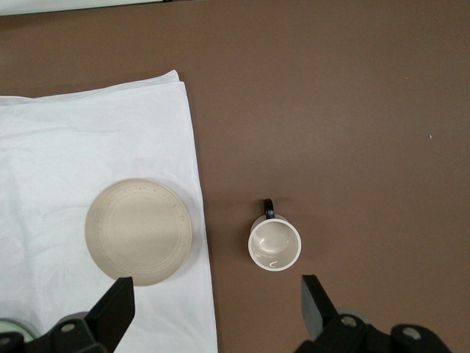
State whether the mug at x=274, y=245 appears left or right of the gripper. Tell me briefly. Not visible? Then just say "N/A".
Right, that's it.
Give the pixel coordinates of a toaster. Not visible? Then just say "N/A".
N/A
